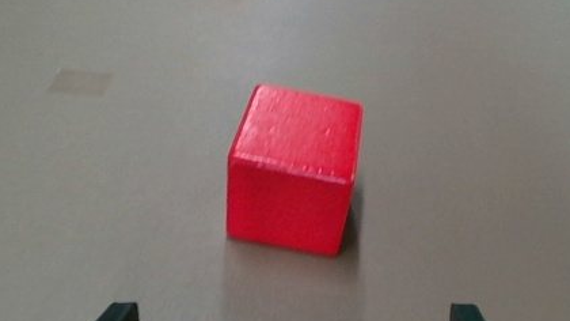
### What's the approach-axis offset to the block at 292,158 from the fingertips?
The block at 292,158: 3.9 cm.

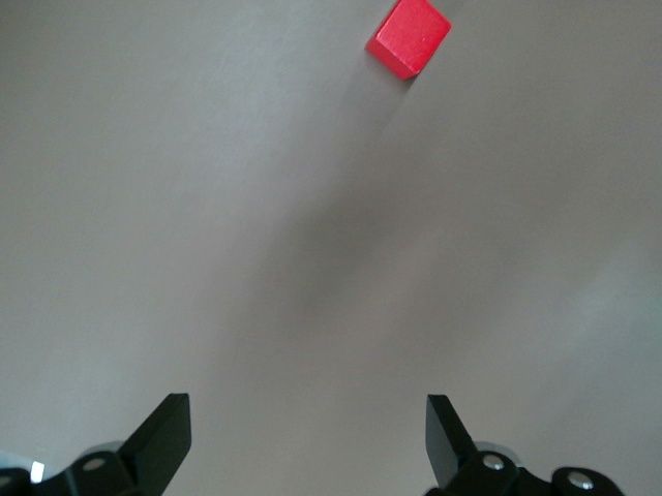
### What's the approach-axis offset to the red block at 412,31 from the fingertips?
The red block at 412,31: 18.6 cm.

